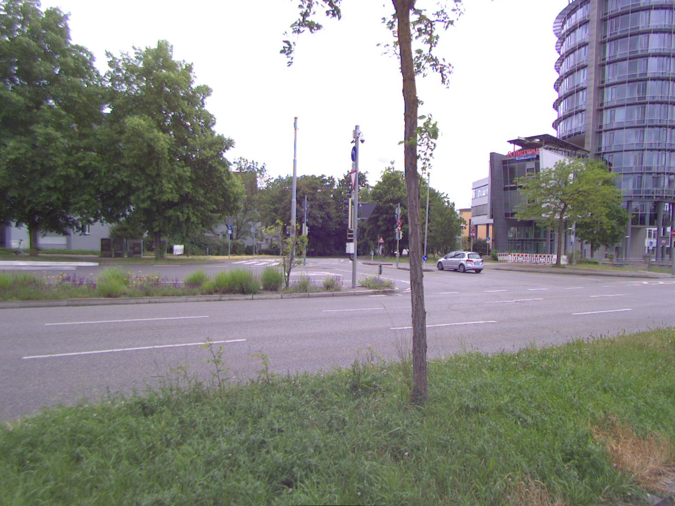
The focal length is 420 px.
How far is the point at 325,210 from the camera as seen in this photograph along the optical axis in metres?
62.7

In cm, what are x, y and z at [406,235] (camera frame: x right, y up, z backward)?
(54, 13, -324)

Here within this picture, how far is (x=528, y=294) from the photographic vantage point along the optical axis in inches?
649

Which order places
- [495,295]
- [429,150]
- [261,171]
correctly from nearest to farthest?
[429,150] → [495,295] → [261,171]

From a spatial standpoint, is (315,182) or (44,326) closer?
(44,326)

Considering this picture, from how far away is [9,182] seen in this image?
24146 mm

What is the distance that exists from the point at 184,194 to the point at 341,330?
2430 cm

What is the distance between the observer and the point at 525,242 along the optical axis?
215 ft

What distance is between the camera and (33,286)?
36.6 ft

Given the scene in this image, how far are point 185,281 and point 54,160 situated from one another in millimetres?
16175

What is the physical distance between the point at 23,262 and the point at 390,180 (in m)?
42.3

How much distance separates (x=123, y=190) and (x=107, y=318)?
2069 cm

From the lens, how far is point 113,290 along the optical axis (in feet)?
38.9

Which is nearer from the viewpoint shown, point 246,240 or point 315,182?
point 315,182

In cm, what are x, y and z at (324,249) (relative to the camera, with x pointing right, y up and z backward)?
(-222, 60, -7191)

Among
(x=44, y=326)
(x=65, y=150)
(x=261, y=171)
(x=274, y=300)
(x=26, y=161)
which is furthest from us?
(x=261, y=171)

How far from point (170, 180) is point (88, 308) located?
1718cm

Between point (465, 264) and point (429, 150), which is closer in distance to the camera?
point (429, 150)

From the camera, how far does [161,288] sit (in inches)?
496

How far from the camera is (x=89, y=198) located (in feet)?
84.3

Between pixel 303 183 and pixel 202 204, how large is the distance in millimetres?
34308

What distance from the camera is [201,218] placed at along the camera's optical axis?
102ft

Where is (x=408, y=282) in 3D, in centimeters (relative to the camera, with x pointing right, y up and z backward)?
(55, -22, -325)
